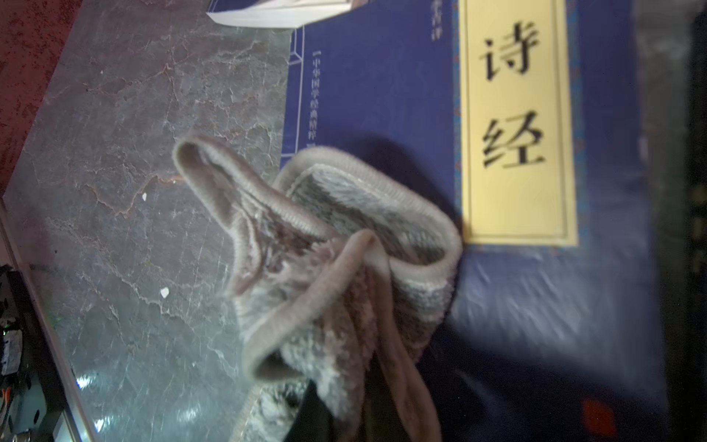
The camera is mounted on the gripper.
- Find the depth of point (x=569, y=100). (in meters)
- 0.077 m
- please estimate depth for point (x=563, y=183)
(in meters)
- 0.076 m
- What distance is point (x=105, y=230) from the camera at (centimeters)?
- 22.2 cm
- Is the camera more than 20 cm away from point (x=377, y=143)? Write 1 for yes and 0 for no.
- 0
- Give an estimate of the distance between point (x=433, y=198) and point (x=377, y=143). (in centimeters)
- 3.4 cm
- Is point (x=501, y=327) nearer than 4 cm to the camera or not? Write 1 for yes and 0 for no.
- 0
